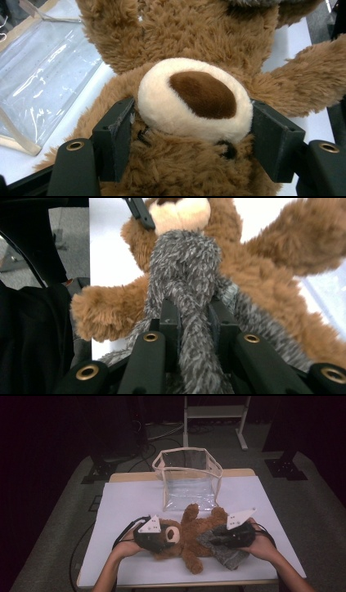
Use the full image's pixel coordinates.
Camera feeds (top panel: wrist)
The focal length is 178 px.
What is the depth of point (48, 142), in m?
0.209
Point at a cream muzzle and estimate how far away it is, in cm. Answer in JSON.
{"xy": [193, 100], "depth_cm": 8.6}
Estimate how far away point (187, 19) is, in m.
0.146
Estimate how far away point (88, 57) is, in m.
0.285
